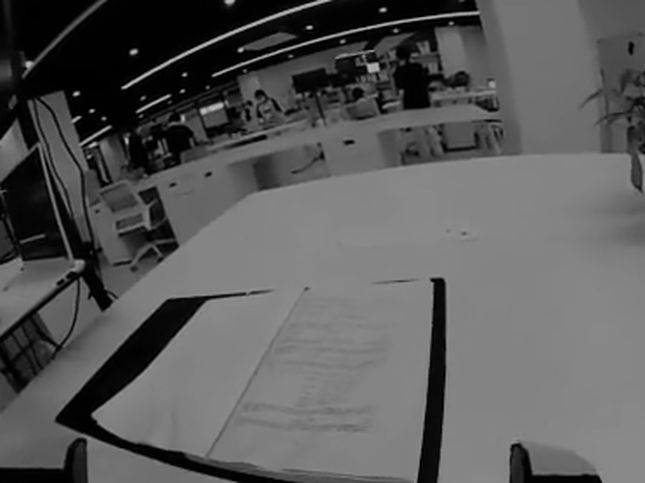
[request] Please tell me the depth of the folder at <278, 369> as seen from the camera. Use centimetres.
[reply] 37.2
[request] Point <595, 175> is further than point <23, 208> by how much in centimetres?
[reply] 13.5
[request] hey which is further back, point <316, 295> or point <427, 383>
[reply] point <316, 295>
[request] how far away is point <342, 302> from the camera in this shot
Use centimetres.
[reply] 47.0
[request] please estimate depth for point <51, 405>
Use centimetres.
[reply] 39.9
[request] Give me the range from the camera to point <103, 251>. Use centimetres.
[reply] 352.1
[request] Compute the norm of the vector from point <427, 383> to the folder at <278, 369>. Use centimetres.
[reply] 15.9
